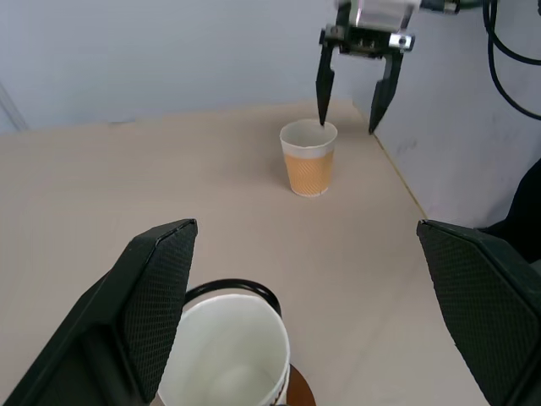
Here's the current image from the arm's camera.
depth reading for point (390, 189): 43.4 centimeters
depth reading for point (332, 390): 26.5 centimeters
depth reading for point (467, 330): 7.8 centimeters
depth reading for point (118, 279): 6.5 centimeters
